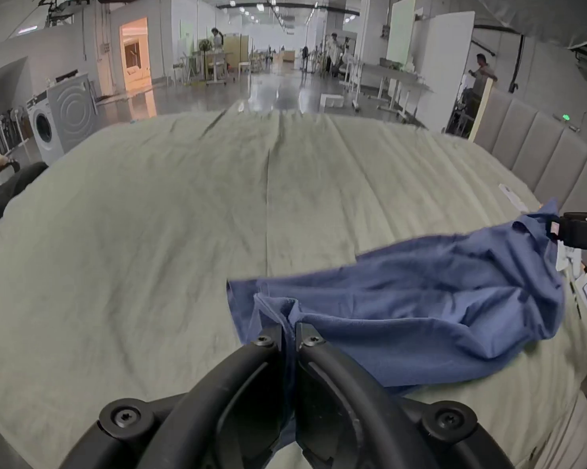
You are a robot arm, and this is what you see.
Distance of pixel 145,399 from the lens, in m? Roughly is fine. 0.16 m.
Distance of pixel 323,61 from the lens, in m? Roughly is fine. 5.43 m.
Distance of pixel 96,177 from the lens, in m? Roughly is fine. 0.43 m.
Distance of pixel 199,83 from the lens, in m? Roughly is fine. 4.20 m.
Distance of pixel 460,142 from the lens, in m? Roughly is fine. 0.86 m.
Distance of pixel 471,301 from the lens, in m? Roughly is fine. 0.23 m.
